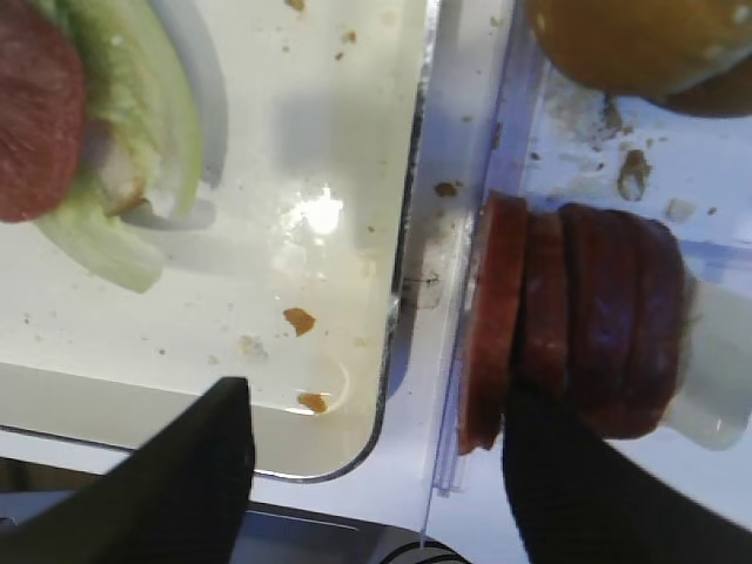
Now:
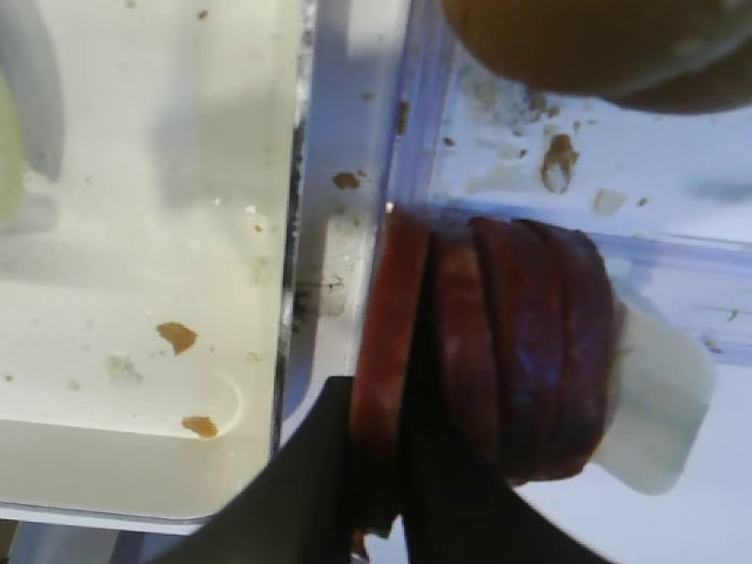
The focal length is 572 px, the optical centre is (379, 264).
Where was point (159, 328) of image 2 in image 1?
[285, 313]
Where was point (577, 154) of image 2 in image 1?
[650, 167]
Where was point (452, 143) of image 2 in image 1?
[538, 158]
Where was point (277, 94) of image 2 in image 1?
[394, 118]
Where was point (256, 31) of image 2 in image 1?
[380, 68]
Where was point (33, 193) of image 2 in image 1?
[199, 197]
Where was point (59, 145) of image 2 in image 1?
[222, 159]
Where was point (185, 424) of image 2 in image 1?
[300, 400]
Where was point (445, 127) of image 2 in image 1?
[532, 144]
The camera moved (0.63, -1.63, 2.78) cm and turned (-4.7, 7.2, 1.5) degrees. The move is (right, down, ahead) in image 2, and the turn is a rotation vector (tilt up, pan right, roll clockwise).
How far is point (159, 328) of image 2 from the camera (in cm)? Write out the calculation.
Same point in image 1: (285, 313)
Lens distortion: small
With the camera's turn undone = (285, 313) rotated by (4.7, -7.2, -1.5) degrees = (210, 270)
Disparity in y = 270 - 328 = -58 px
Pixels from centre = 270 - 264 = 6 px
Depth = (focal length * move down - pixels from centre * move ahead) / disparity = (572 * (-1.63) - 6 * 2.78) / (-58) = (-932.36 - 16.68) / (-58) = -949.04 / (-58) = 16.4 cm
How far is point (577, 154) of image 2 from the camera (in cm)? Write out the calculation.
Same point in image 1: (650, 167)
Lens distortion: small
With the camera's turn undone = (650, 167) rotated by (4.7, -7.2, -1.5) degrees = (567, 118)
Disparity in y = 118 - 154 = -36 px
Pixels from centre = 118 - 264 = -146 px
Depth = (focal length * move down - pixels from centre * move ahead) / disparity = (572 * (-1.63) - (-146) * 2.78) / (-36) = (-932.36 - (-405.88)) / (-36) = -526.48 / (-36) = 14.6 cm
